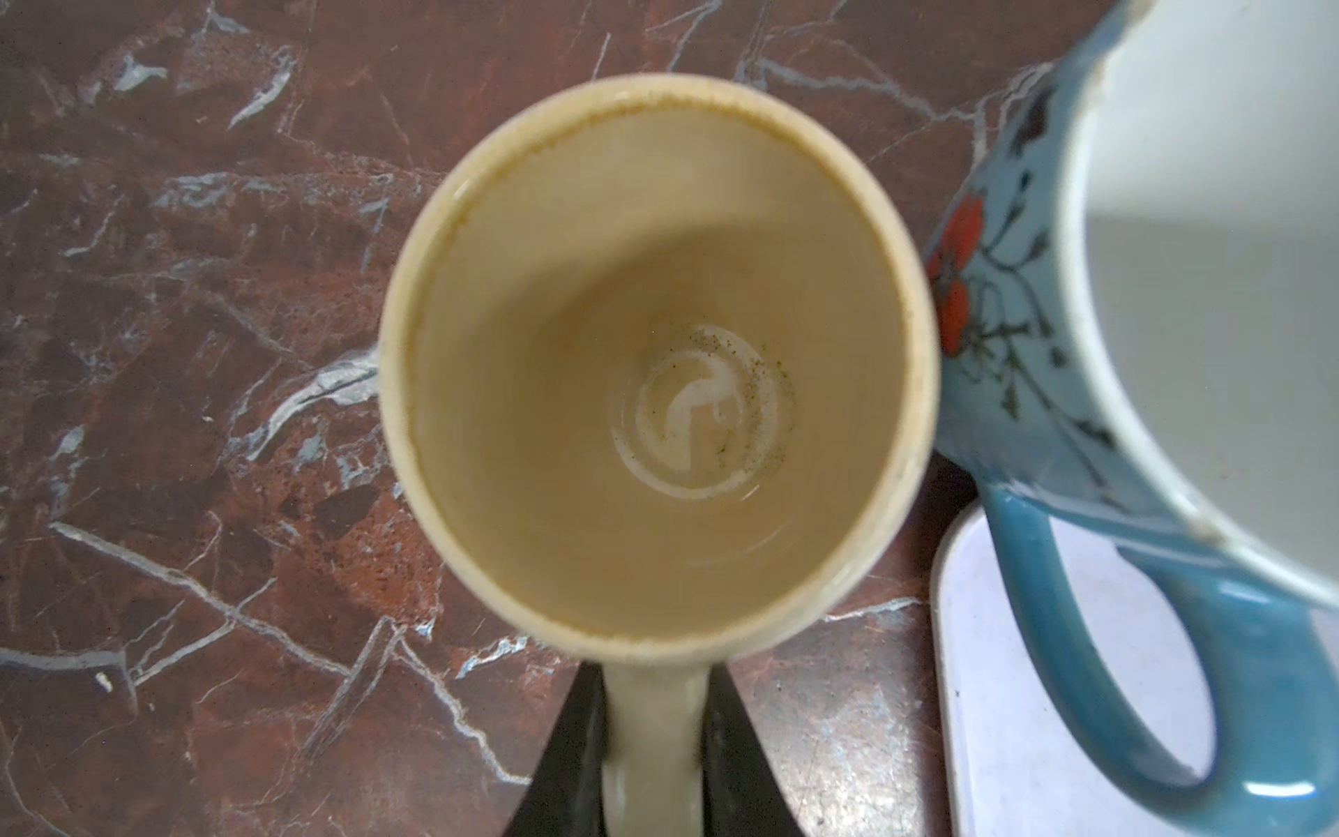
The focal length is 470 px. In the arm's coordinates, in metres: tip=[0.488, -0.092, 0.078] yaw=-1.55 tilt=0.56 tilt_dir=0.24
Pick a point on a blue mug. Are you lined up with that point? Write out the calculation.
Blue mug: pixel (1015, 434)
Going straight down, the gripper lands at: (663, 688)
Gap right in the picture ≈ 0.056 m
Gap up in the picture ≈ 0.046 m
Picture right, in the arm's axes = (cos(yaw), sin(yaw)) = (cos(-1.55), sin(-1.55)) = (0.021, -1.000)
Picture up, in the arm's axes = (-sin(yaw), cos(yaw)) = (1.000, 0.021)
Move = gap right × picture right + gap up × picture up = 0.056 × (0.021, -1.000) + 0.046 × (1.000, 0.021) = (0.047, -0.055) m
New position = tip + move = (0.488, -0.092) + (0.047, -0.055) = (0.535, -0.147) m
Length of the move = √(0.047² + (-0.055)²) = 0.072 m
Lined up (within 0.02 m)? 0.072 ≥ 0.02, so no
